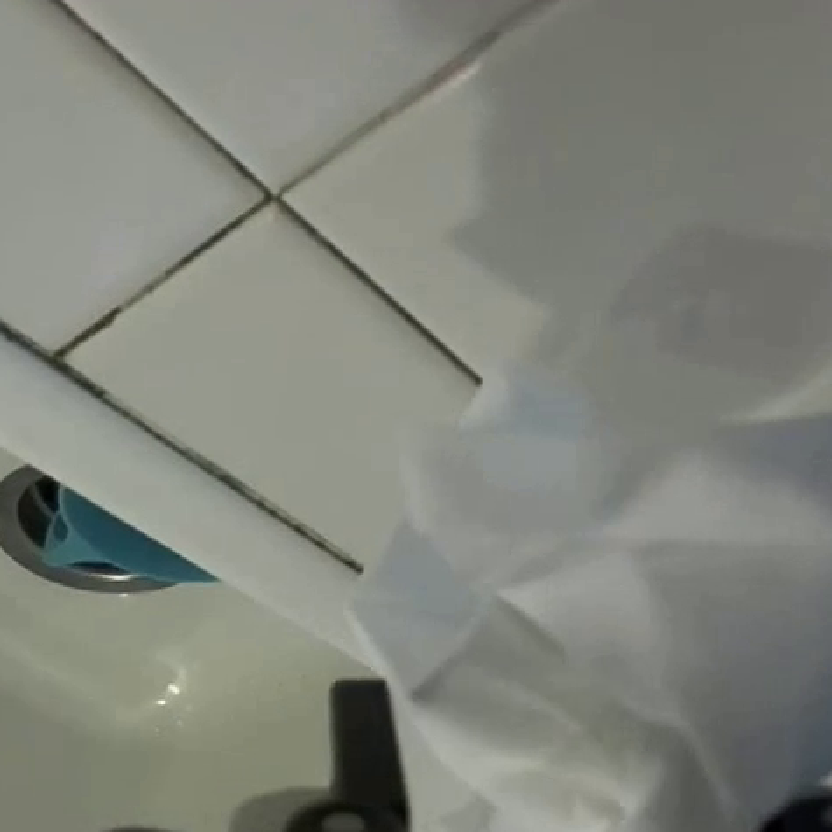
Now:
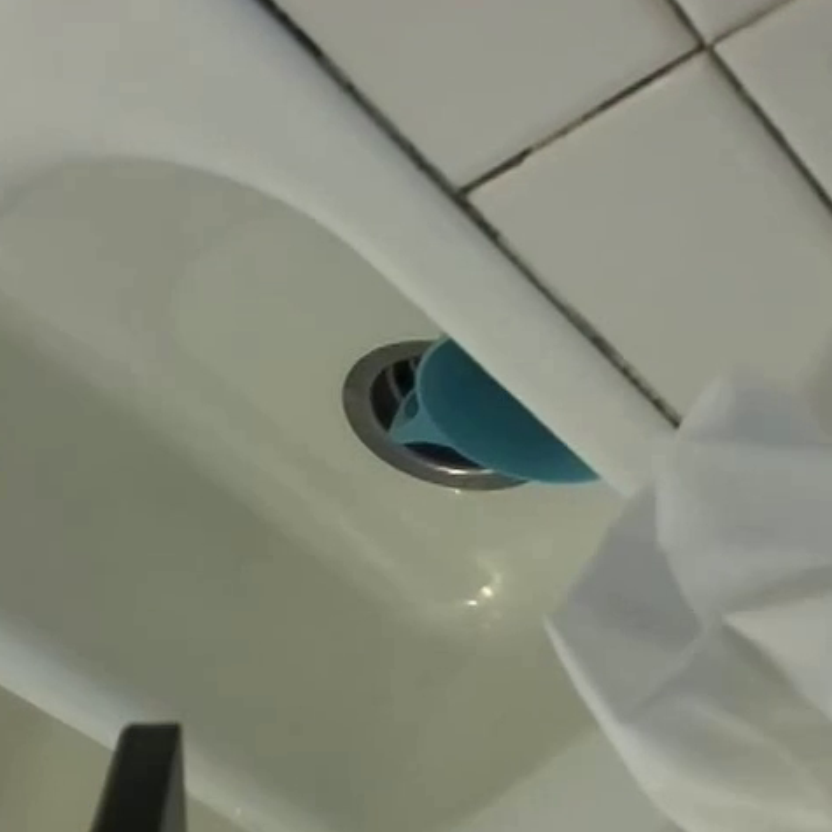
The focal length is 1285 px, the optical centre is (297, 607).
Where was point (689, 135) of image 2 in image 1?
[276, 280]
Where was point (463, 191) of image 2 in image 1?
[58, 355]
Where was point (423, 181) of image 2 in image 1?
[13, 349]
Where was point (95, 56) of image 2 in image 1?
out of view
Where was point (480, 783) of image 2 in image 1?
out of view
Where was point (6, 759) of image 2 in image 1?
out of view
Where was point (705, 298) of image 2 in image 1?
[322, 427]
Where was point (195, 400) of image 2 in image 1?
out of view
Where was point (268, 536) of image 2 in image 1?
out of view
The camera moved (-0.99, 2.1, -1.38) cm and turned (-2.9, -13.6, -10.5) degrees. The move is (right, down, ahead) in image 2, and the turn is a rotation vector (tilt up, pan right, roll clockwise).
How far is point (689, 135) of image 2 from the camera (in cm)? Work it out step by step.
Same point in image 1: (276, 280)
Lens distortion: small
Without the rotation = (276, 280) rotated by (2.9, 13.6, 10.5) degrees = (656, 229)
Shift in y = 229 - 135 = 94 px
Pixels from centre = 229 - 607 = -378 px
Depth = (focal length * move down - pixels from centre * move ahead) / shift = (1285 * 2.1 - (-378) * (-1.38)) / 94 = (2698.5 - 521.64) / 94 = 2176.86 / 94 = 23.2 cm
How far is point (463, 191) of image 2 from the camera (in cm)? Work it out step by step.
Same point in image 1: (58, 355)
Lens distortion: small
Without the rotation = (58, 355) rotated by (2.9, 13.6, 10.5) degrees = (419, 278)
Shift in y = 278 - 191 = 87 px
Pixels from centre = 278 - 607 = -329 px
Depth = (focal length * move down - pixels from centre * move ahead) / shift = (1285 * 2.1 - (-329) * (-1.38)) / 87 = (2698.5 - 454.02) / 87 = 2244.48 / 87 = 25.8 cm
